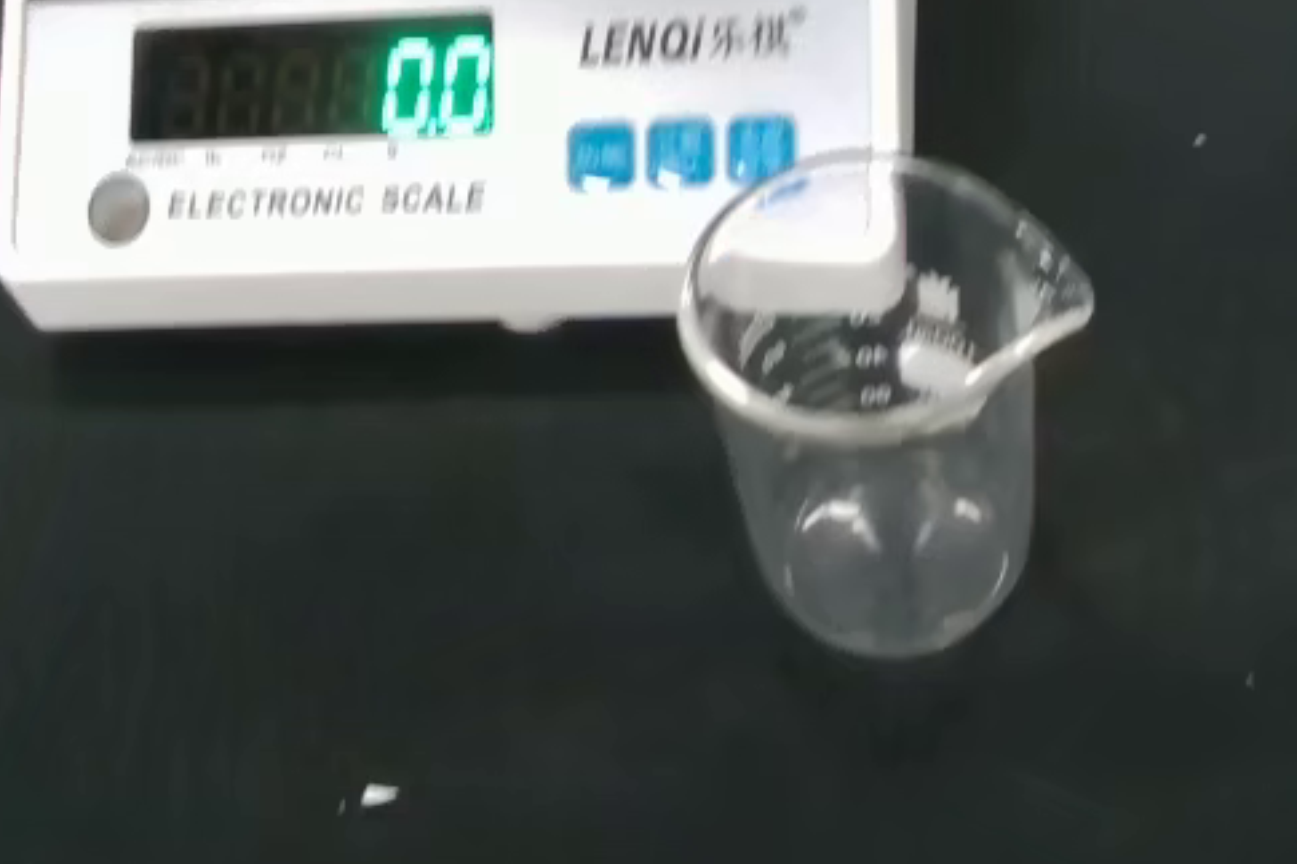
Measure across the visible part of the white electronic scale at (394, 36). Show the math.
Physical size ≈ 18.7 cm
Edges: (4, 40), (913, 40)
Apparent size = 913 - 4 = 909 px
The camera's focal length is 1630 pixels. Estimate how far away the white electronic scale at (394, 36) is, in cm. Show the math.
Distance from the camera = focal length * physical size / apparent size = 1630 * 18.7 / 909 = 33.5 cm
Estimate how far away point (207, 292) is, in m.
0.333
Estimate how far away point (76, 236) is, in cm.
33.3
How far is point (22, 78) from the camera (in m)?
0.340
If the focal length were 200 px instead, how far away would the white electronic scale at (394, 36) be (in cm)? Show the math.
Distance from the camera = focal length * physical size / apparent size = 200 * 18.7 / 909 = 4.1 cm
